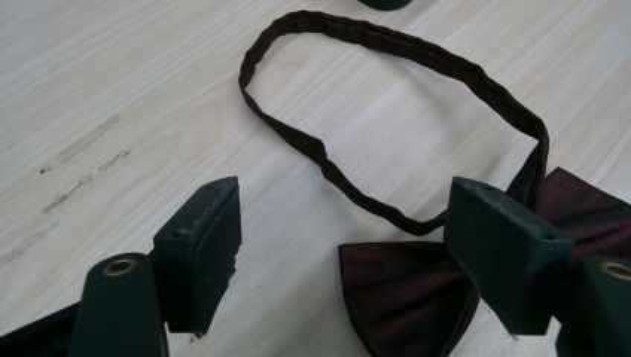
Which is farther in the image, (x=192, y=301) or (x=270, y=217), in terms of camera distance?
(x=270, y=217)

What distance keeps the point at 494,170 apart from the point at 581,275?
10.4 cm

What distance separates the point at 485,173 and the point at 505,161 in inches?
0.48

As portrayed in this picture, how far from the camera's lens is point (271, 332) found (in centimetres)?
13.5

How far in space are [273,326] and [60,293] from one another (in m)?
0.100

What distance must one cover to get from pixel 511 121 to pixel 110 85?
22.3cm

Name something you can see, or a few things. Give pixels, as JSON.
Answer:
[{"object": "dark bow tie", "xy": [417, 290]}]

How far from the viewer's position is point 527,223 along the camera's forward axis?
0.070 metres

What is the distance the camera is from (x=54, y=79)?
0.204m

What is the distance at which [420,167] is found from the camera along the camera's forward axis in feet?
0.527

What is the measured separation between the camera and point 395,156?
164 millimetres

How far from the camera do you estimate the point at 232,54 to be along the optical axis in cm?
20.1

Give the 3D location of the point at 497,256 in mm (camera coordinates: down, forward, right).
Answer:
(19, 76, 43)

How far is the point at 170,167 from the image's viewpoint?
0.170m

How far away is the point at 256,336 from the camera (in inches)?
5.28

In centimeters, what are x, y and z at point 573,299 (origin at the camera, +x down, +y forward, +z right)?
(2.3, 6.2, 5.0)

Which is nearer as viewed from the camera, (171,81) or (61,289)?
(61,289)

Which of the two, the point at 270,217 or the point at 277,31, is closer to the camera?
the point at 270,217
